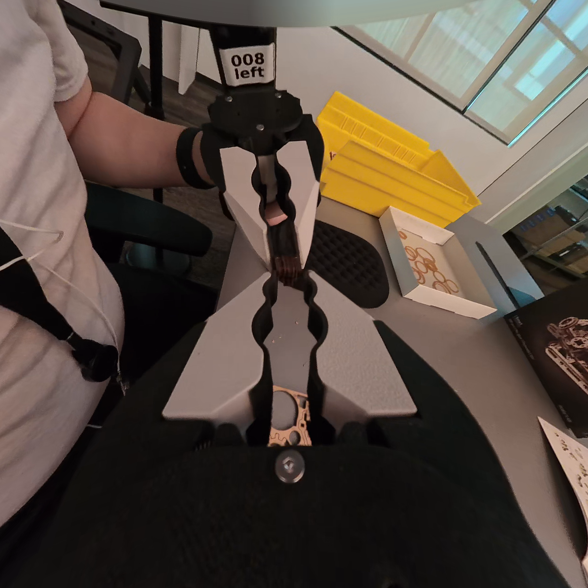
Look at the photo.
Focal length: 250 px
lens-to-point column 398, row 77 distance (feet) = 7.2
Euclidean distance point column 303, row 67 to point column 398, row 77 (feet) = 2.8
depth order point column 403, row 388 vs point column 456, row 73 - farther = point column 456, row 73
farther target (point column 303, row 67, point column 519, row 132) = point column 519, row 132
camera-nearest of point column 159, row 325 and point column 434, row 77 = point column 159, row 325
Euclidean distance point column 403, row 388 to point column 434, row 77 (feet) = 10.6
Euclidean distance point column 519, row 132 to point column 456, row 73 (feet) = 3.3
